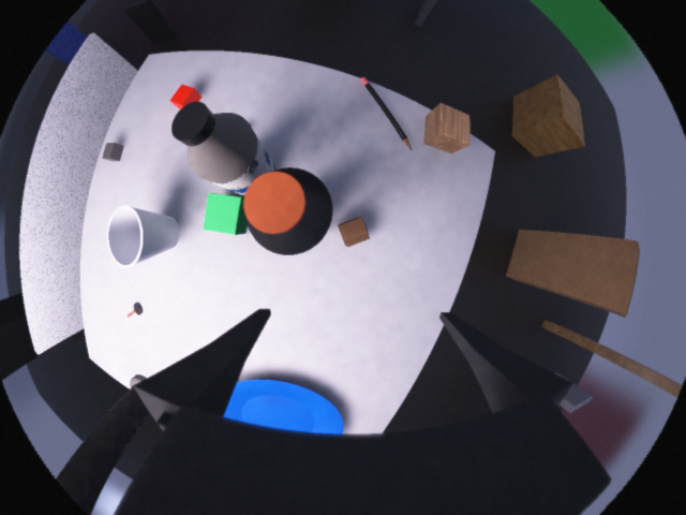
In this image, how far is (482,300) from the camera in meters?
1.121

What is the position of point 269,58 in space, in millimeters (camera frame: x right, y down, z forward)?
(-119, -323, 252)

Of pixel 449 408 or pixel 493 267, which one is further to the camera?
pixel 449 408

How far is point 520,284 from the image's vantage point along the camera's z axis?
115.5cm

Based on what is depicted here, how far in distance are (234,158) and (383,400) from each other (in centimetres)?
43.1

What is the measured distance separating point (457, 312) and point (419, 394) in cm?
56.3

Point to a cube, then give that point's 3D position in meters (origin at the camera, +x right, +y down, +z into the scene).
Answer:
(354, 232), at (0.014, -0.031, 0.278)

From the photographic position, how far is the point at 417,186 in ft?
1.018

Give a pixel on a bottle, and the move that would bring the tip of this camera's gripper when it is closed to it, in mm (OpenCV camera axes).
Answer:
(221, 147), offset (-100, -117, 6)

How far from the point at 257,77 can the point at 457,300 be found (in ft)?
4.051

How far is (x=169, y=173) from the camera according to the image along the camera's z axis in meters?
0.260

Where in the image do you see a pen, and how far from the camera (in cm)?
[386, 111], 28.1 cm

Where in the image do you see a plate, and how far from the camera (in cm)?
(283, 407), 33.0 cm

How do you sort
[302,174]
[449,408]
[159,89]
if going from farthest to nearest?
1. [449,408]
2. [159,89]
3. [302,174]

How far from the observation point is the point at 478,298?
3.655 ft

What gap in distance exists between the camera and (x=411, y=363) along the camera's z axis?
0.351 metres

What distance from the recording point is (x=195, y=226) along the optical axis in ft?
0.912

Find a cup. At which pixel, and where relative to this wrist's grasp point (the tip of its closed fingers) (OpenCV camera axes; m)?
[129, 235], offset (-0.300, -0.065, 0.076)

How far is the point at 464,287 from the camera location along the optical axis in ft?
3.572

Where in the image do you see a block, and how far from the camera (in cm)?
(225, 215), 24.0 cm

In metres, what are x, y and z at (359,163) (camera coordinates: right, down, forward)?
(0.023, -0.131, 0.296)

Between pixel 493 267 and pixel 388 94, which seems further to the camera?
pixel 493 267

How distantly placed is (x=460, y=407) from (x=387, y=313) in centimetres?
157.5
